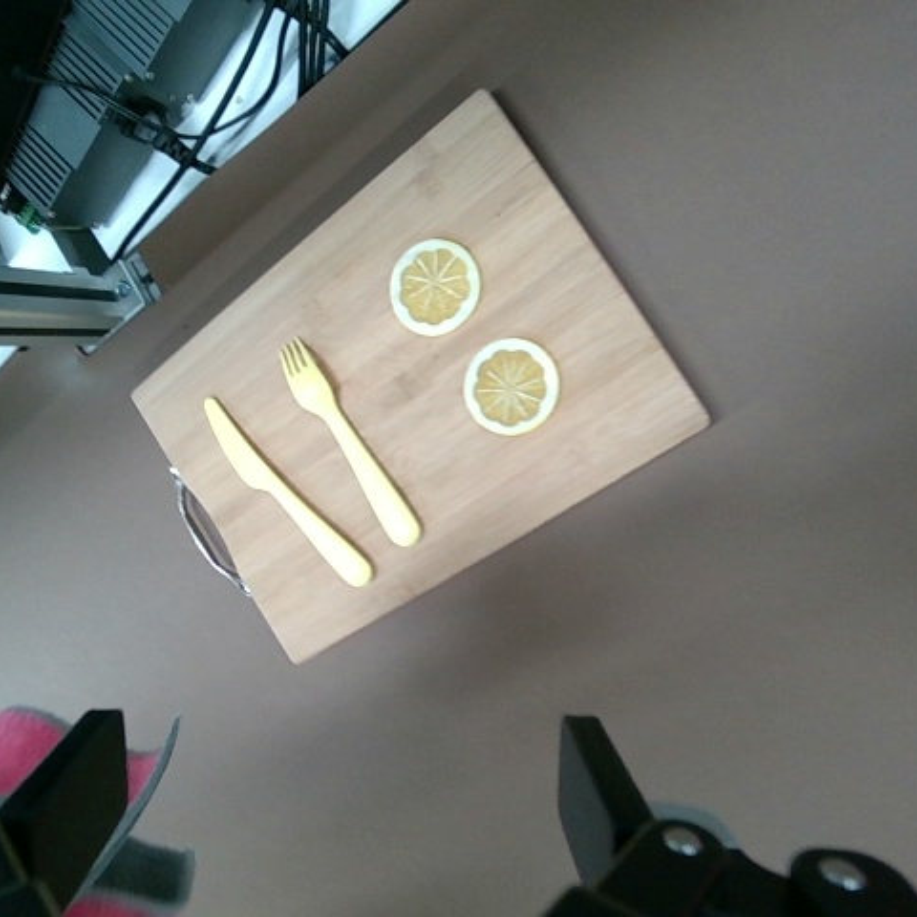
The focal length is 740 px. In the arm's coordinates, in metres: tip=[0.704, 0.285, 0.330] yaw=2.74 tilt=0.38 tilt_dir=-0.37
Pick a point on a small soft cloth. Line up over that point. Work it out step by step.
Small soft cloth: at (136, 879)
Spot straight below the gripper: (568, 492)
Gap right in the picture ≈ -0.062 m
Gap up in the picture ≈ -0.053 m
Picture right, in the arm's axes = (cos(yaw), sin(yaw)) = (cos(2.74), sin(2.74)) = (-0.920, 0.391)
Picture up, in the arm's axes = (-sin(yaw), cos(yaw)) = (-0.391, -0.920)
Move = gap right × picture right + gap up × picture up = -0.062 × (-0.920, 0.391) + (-0.053) × (-0.391, -0.920) = (0.078, 0.025) m
New position = tip + move = (0.704, 0.285) + (0.078, 0.025) = (0.782, 0.310) m
Distance to move = √(0.078² + 0.025²) = 0.082 m
Already lined up (within 0.02 m)? 0.082 ≥ 0.02, so no
